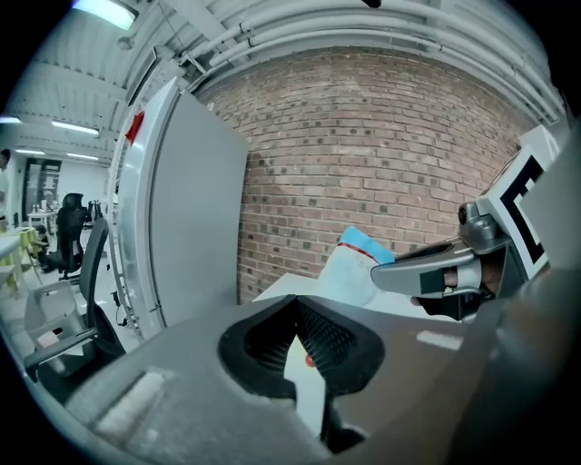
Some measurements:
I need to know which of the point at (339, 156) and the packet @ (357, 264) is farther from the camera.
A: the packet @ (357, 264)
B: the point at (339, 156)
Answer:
B
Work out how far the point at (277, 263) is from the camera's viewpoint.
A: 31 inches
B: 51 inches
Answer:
A
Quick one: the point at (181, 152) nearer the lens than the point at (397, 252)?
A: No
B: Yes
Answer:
B
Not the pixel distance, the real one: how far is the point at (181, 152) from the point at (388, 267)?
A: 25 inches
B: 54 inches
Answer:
A
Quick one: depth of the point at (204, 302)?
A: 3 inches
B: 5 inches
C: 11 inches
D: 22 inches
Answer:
D
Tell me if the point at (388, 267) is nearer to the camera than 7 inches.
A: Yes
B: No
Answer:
A
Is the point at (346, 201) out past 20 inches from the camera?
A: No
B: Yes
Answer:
B
